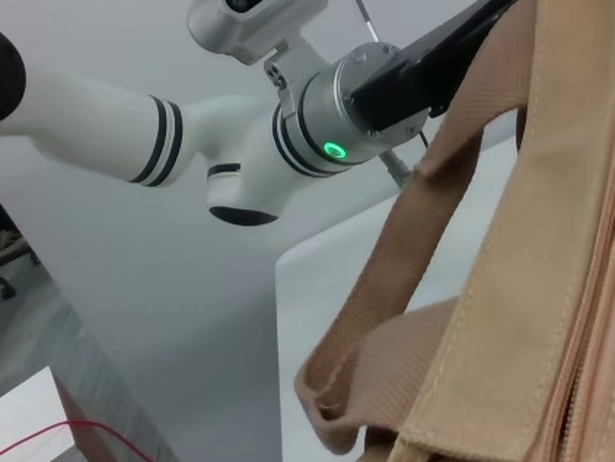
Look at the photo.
[request] which is nearer, pixel (465, 216) or pixel (111, 267)
[reply] Pixel (465, 216).
[request] Say the depth of pixel (312, 38). Report lengths in mm.
[reply] About 853 mm.
[request] For this photo, is pixel (201, 356) or pixel (12, 322) closer to the camera?
[reply] Pixel (201, 356).
[request] Measure pixel (198, 264) to pixel (303, 225), straight line. Report lengths in mm.
[reply] About 116 mm.
[request] Checking: how far is pixel (303, 225) from my camera right now (mm)?
[reply] About 908 mm.
[request] depth of pixel (198, 264)
Report lengths in mm.
[reply] About 912 mm.
